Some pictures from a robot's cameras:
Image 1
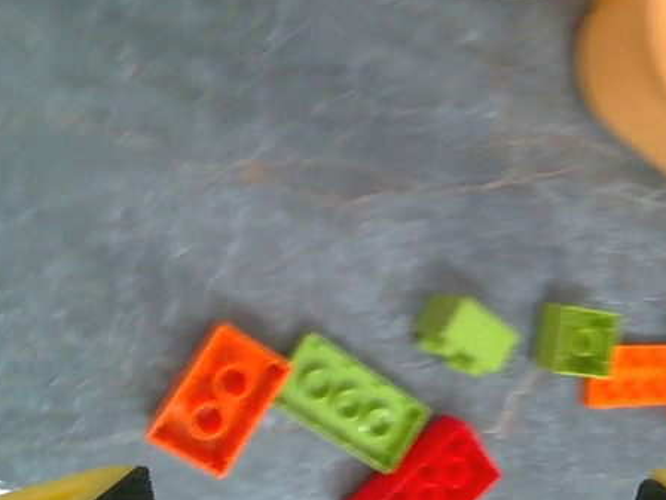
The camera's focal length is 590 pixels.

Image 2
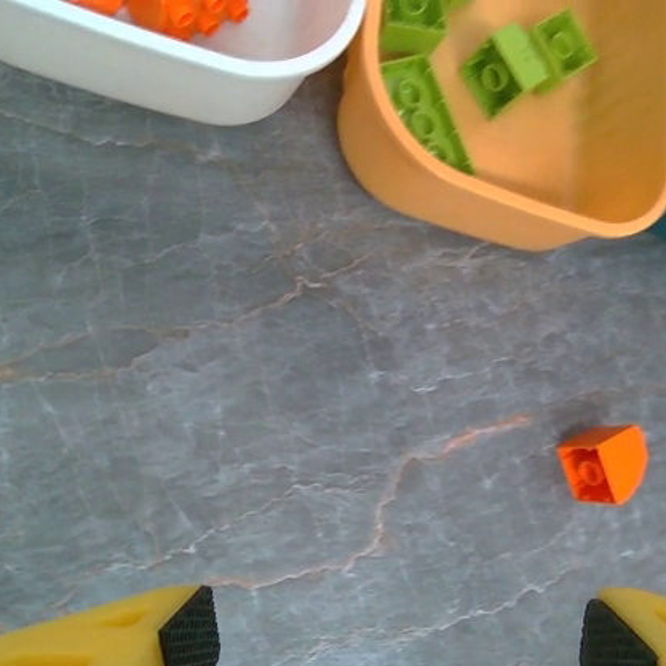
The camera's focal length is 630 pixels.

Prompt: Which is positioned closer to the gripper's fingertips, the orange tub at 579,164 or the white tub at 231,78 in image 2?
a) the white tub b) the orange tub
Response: a) the white tub

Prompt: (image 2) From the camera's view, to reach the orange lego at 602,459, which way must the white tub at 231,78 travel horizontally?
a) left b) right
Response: b) right

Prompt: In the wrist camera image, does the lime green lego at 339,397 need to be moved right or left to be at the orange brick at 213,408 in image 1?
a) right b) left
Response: b) left

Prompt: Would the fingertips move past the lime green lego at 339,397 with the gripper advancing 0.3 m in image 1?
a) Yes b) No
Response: a) Yes

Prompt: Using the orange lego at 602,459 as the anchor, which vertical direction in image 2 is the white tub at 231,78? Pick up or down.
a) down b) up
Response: b) up

